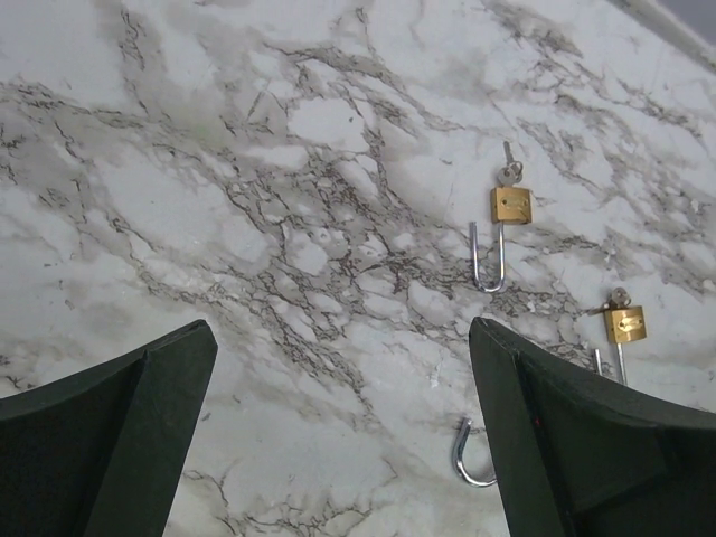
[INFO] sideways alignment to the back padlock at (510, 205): 12.0 centimetres to the right.
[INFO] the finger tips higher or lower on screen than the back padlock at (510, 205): Lower.
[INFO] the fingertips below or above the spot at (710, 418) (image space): Above.
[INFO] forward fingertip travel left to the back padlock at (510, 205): 16.8 centimetres.
